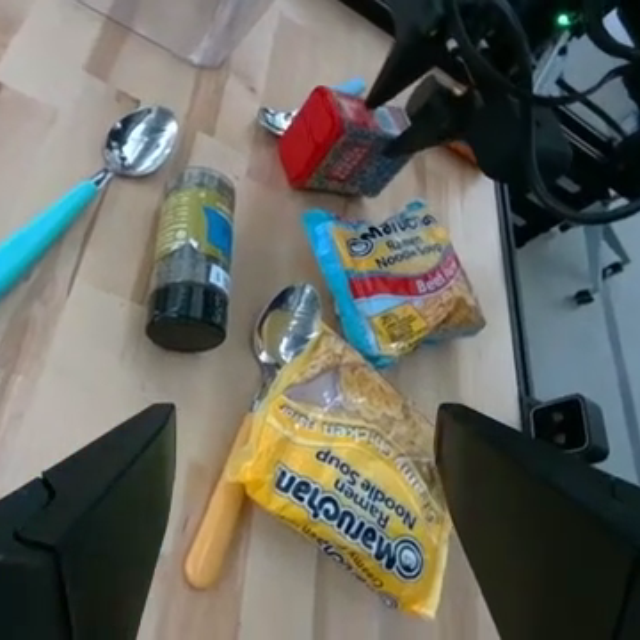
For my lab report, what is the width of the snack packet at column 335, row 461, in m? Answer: Roughly 0.131 meters.
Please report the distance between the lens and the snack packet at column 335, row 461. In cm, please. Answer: It's about 31.6 centimeters away.
